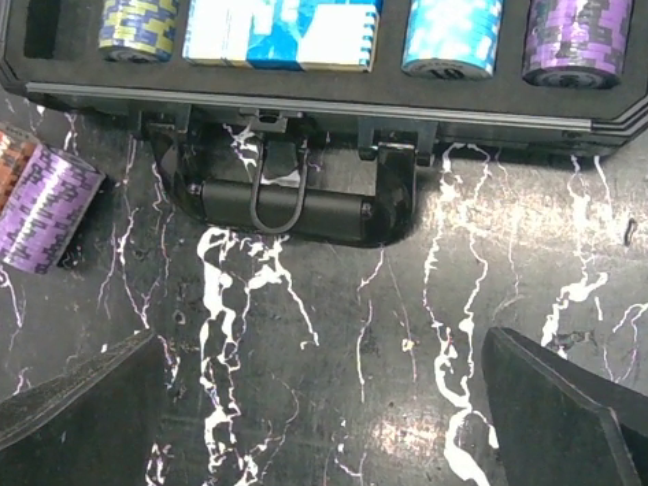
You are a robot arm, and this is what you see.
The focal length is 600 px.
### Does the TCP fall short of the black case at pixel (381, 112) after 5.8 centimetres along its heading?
Yes.

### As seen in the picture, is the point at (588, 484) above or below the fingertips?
The point at (588, 484) appears below the fingertips in the picture.

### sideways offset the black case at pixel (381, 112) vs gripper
Probably 25 millimetres right.

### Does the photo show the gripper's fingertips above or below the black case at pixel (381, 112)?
In the photo, the gripper's fingertips are below the black case at pixel (381, 112).

